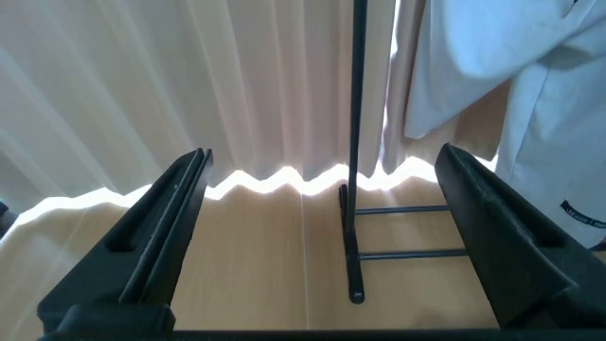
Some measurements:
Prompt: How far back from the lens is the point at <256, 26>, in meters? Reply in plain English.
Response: The distance from the camera to the point at <256, 26> is 0.758 meters.

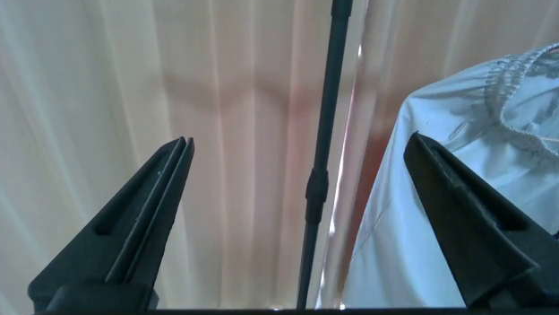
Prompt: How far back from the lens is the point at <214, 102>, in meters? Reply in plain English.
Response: The distance from the camera to the point at <214, 102> is 0.635 meters.

